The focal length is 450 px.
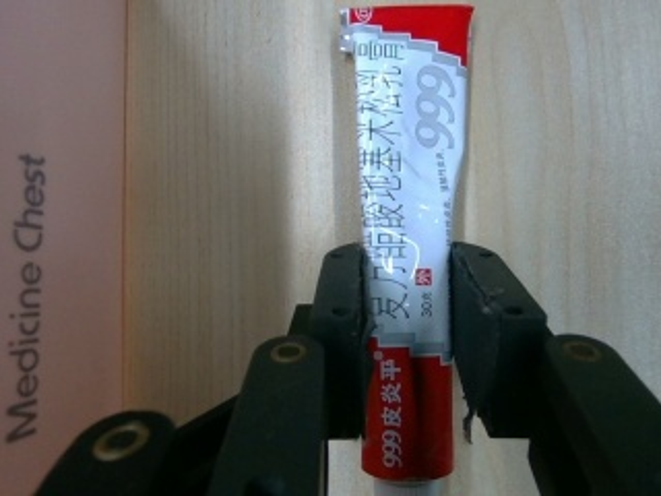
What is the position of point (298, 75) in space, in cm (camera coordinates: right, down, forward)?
(-0.8, -4.8, 12.5)

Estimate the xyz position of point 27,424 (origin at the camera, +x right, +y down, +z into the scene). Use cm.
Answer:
(-5.9, 3.4, 9.2)

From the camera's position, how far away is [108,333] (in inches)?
4.61

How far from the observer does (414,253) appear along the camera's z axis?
0.088 m

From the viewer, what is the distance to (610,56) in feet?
0.355

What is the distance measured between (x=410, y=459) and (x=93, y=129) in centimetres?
10.6

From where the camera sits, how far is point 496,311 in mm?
64

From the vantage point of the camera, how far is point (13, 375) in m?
0.090

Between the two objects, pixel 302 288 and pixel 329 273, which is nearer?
pixel 329 273

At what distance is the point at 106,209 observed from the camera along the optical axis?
0.119 meters

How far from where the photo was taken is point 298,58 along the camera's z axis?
12.5cm

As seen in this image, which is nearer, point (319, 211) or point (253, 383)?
point (253, 383)

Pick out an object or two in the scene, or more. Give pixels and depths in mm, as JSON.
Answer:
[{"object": "tube", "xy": [410, 187], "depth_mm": 91}]

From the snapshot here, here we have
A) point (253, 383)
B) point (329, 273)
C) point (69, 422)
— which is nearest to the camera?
point (253, 383)

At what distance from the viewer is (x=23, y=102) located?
0.313 feet

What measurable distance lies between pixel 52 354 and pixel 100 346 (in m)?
0.015

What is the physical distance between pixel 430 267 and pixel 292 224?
47 millimetres
